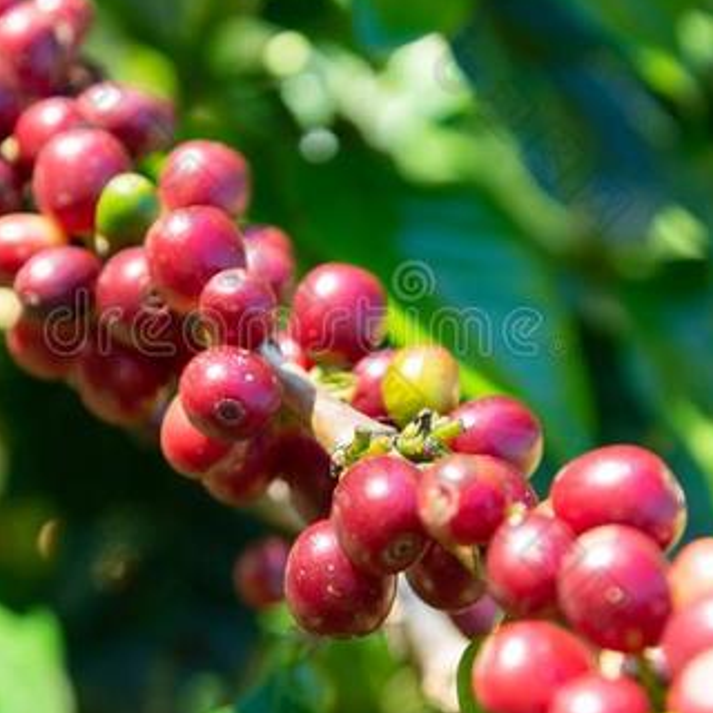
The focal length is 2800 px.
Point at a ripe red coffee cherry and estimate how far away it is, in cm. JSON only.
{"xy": [620, 493], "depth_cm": 34.0}
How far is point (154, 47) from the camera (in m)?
0.56
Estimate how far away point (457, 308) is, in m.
0.47
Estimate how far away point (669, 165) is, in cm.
56.4
